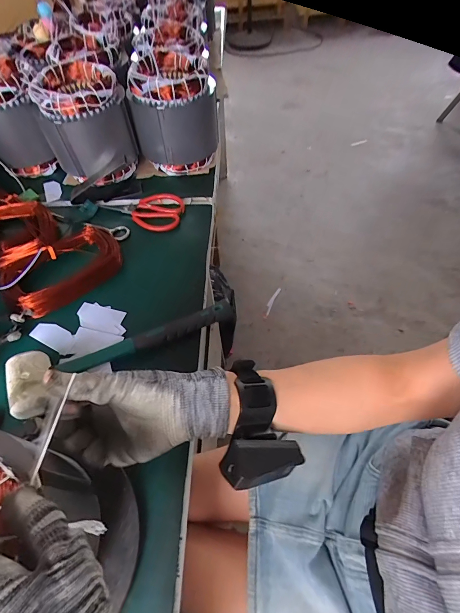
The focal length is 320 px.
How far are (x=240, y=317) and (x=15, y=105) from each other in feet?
2.98

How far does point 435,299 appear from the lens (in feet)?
4.33

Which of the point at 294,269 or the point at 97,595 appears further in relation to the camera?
the point at 294,269

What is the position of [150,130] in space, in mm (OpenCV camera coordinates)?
(-140, -309, 568)

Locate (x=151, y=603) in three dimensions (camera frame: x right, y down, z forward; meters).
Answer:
(-0.071, 0.270, 0.295)

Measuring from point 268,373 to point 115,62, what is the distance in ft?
2.17

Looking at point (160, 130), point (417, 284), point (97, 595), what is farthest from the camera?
point (417, 284)

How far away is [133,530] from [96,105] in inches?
23.02

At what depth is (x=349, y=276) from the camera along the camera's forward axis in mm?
1392

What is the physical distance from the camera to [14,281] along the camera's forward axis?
478mm

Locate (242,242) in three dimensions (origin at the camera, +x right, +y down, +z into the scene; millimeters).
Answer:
(58, -301, 1524)

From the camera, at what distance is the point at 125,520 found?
0.32m

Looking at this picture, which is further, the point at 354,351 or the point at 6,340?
the point at 354,351

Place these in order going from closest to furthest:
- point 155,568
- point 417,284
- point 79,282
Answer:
point 155,568 < point 79,282 < point 417,284

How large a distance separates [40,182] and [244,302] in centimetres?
83.7

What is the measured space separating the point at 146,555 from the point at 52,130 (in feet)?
1.99

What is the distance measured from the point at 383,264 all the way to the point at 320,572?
4.172ft

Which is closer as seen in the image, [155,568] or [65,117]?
[155,568]

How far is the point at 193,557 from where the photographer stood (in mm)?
468

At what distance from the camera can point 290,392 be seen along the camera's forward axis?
1.013 ft

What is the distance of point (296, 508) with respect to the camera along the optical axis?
46.4cm

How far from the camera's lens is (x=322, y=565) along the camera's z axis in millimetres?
409

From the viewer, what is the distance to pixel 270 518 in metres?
0.47
